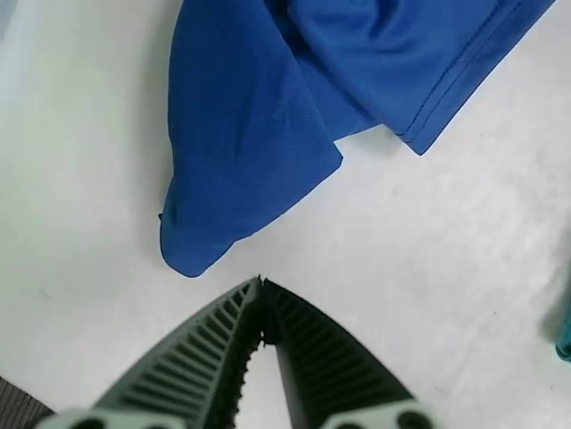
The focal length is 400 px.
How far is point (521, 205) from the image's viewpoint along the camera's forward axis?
218 mm

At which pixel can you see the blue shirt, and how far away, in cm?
(250,134), 18.6 cm

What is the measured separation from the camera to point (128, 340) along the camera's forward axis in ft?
0.860

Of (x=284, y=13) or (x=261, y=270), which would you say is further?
(x=261, y=270)

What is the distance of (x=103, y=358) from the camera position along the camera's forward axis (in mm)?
266

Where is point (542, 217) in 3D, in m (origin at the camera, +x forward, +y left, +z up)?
(0.217, -0.137, -0.001)

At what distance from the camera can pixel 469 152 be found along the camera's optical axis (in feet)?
0.719

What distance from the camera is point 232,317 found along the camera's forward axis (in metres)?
0.108

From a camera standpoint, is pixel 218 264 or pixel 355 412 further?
pixel 218 264

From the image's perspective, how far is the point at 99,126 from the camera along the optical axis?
0.823ft

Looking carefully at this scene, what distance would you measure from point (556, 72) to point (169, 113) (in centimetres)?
19.9

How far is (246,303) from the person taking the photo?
114 mm

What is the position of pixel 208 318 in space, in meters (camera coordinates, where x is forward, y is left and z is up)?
(0.106, 0.021, -0.027)

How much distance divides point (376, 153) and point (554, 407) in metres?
0.175

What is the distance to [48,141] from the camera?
25.7cm

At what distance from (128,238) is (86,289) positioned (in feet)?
0.149

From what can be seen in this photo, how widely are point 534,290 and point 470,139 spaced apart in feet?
0.293

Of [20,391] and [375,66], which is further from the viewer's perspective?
[20,391]
